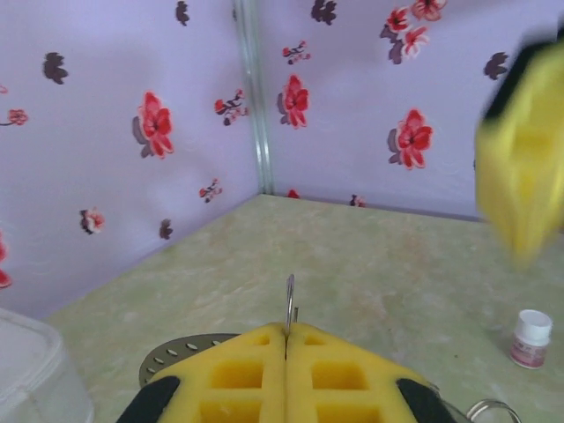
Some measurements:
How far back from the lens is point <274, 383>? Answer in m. 0.063
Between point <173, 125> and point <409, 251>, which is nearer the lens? point <409, 251>
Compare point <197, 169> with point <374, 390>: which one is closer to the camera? point <374, 390>
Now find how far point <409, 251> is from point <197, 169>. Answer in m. 0.447
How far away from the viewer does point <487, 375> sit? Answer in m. 0.329
